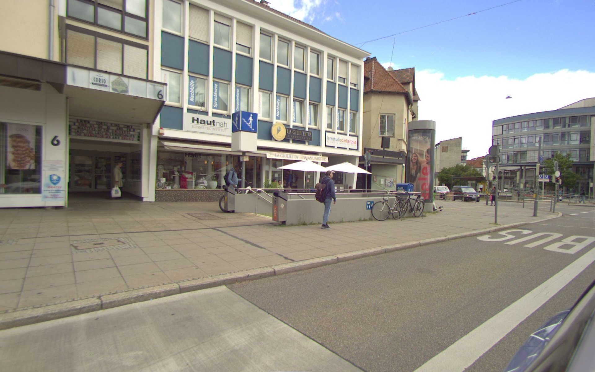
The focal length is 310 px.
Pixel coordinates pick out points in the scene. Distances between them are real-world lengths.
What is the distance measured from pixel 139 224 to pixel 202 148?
22.8 feet

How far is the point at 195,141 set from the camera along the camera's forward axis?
15.0 metres

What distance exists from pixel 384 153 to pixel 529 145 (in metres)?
66.5

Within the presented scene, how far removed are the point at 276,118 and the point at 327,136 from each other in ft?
12.8

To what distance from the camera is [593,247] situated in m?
7.63

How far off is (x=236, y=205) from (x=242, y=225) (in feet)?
10.9

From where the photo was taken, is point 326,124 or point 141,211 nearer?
point 141,211

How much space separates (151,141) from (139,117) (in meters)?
1.22

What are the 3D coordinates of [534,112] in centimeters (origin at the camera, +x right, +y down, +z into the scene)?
(5408, -1499, 6912)

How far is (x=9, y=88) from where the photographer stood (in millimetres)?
8395

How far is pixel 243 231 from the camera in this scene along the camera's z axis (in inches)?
298

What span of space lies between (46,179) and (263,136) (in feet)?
33.0

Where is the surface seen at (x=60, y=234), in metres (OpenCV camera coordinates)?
(-4.61, 1.00, 6.10)

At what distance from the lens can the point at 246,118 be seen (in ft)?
38.5

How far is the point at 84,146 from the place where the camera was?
48.7ft

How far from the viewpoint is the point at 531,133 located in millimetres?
69737

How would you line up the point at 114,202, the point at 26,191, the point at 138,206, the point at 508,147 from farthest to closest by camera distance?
the point at 508,147 > the point at 114,202 > the point at 138,206 > the point at 26,191

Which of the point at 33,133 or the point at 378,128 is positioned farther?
the point at 378,128

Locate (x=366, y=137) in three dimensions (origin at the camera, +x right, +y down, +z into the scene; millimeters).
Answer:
(6037, -3543, 25386)

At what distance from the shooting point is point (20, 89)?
8.52 metres

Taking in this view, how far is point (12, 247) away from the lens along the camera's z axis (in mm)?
5088

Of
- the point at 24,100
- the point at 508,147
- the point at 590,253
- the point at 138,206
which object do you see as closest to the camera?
the point at 590,253

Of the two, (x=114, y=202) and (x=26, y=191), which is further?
(x=114, y=202)
